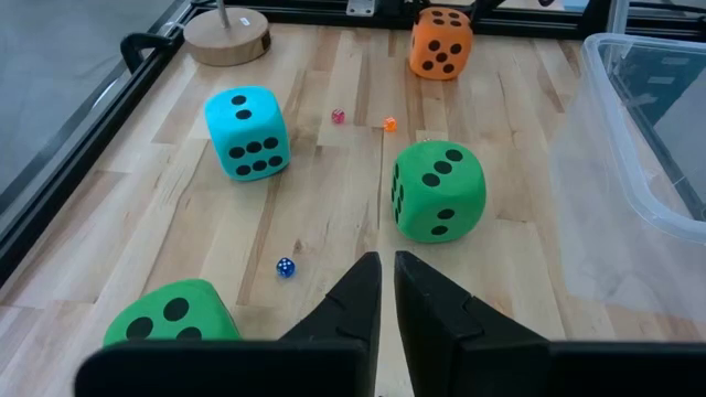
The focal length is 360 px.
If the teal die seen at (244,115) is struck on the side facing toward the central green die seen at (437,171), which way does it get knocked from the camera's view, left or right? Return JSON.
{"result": "left"}
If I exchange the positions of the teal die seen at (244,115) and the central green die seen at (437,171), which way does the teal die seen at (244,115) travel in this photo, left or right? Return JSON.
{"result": "right"}
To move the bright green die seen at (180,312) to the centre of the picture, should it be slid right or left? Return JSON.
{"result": "right"}
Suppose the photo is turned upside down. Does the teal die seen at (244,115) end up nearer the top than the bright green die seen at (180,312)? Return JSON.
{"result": "no"}
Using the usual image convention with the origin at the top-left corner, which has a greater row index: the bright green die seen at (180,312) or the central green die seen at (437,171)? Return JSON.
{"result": "the bright green die"}
